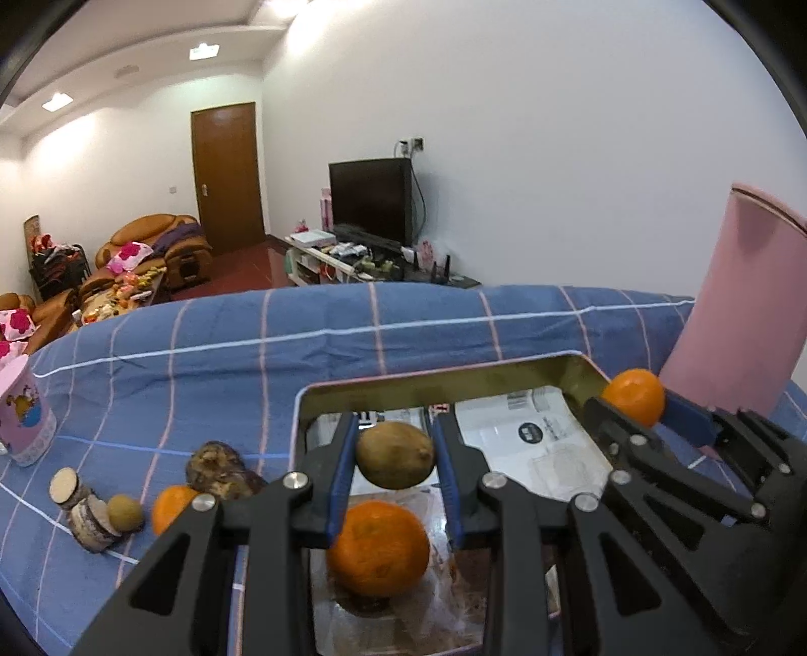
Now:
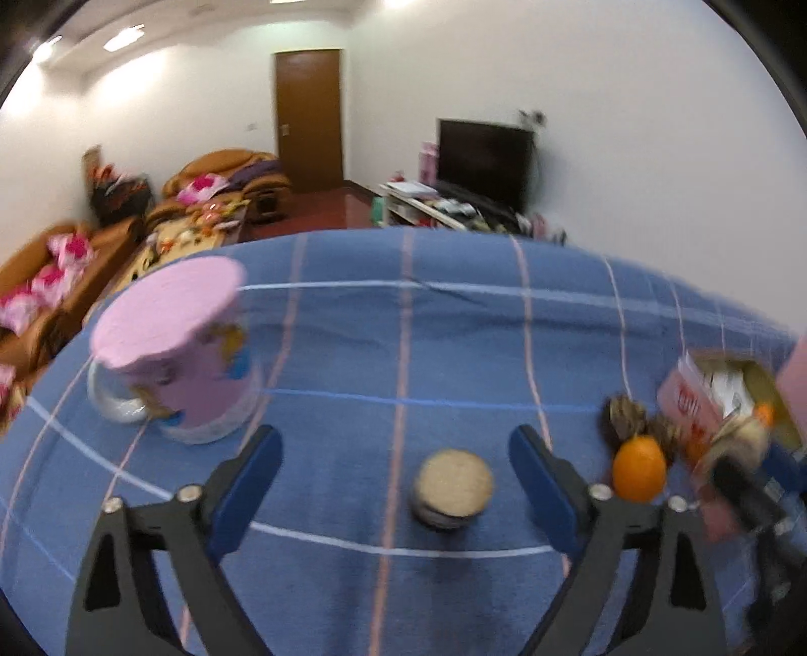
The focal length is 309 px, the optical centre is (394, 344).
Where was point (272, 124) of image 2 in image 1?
[194, 185]
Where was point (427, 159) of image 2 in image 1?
[326, 205]
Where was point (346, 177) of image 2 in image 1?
[266, 231]
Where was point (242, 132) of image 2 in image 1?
[165, 196]
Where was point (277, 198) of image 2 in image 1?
[198, 260]
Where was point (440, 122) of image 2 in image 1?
[329, 166]
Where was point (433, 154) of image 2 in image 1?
[329, 200]
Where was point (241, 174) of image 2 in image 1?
[164, 239]
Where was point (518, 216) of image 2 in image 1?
[404, 249]
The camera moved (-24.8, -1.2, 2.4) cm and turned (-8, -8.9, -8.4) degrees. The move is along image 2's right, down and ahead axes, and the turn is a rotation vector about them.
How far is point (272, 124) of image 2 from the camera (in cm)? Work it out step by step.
Same point in image 1: (194, 185)
Lens distortion: too large to triangulate
Estimated depth ≈ 291.5 cm
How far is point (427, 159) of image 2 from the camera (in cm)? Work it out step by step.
Same point in image 1: (326, 205)
Lens distortion: too large to triangulate
Estimated depth ≈ 188.5 cm
